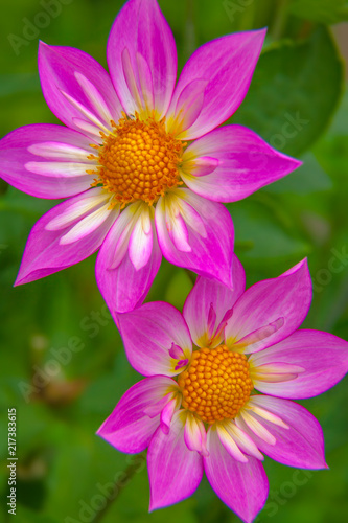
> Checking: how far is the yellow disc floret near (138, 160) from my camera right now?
24.4 cm.
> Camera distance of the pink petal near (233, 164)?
23.4 cm.
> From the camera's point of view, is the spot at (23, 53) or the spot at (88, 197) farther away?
The spot at (23, 53).
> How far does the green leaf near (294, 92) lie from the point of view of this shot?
28.0 cm.
